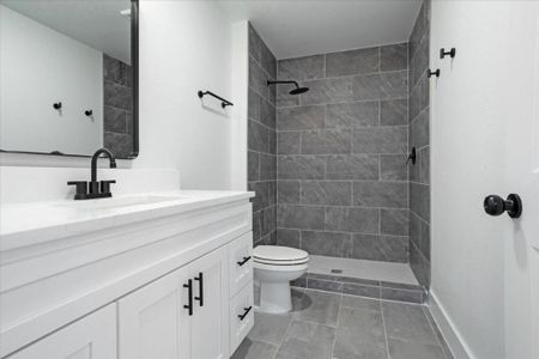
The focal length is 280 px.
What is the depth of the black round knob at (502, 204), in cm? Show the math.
Edges: (483, 206), (522, 206)
Real size ≈ 11.2 cm
Size in the image = 522 - 483 = 39 px
Distance from the camera = focal length · real size / size in the image = 280 · 11.2 / 39 = 80.4 cm
